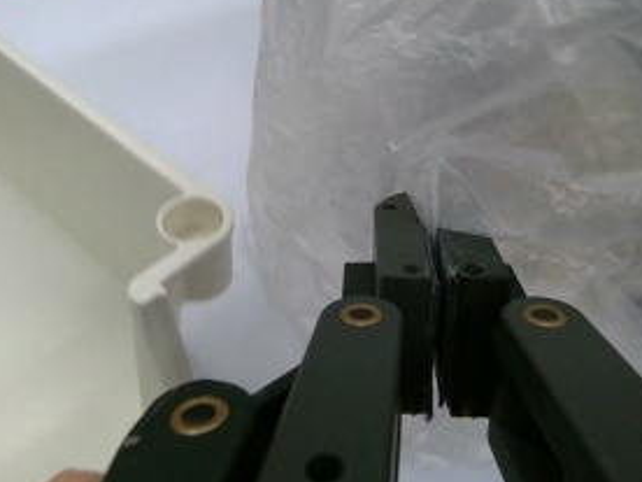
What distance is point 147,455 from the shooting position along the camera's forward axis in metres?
0.056

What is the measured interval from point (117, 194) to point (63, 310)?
0.062 meters

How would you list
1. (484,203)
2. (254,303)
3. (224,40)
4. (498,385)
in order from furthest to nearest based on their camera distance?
(224,40) > (254,303) > (484,203) > (498,385)

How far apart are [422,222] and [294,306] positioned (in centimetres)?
10.1

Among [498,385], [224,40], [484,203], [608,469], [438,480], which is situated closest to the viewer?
[608,469]

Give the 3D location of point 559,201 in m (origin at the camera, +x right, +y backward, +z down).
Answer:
(0.049, -0.098, -0.008)

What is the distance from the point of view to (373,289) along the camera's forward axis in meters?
0.089

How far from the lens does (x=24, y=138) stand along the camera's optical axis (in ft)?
0.653

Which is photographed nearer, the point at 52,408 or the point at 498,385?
the point at 498,385

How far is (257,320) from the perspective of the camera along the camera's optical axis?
210mm

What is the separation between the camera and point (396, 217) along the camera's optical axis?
100 millimetres

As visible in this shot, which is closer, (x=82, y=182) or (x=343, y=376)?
(x=343, y=376)

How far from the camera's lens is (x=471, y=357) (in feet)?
0.270

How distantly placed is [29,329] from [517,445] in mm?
184

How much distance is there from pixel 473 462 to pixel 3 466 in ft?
0.505

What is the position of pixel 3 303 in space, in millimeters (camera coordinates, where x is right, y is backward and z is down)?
(-119, -203, 24)

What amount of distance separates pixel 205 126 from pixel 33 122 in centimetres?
10.7

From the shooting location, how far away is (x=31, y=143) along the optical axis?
19.7 centimetres

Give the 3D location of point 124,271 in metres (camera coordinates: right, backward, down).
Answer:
(-0.075, -0.204, 0.012)

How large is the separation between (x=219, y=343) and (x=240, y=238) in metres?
0.052

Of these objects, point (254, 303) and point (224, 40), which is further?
point (224, 40)

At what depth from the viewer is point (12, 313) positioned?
0.201m

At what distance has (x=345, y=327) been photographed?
7.2 centimetres
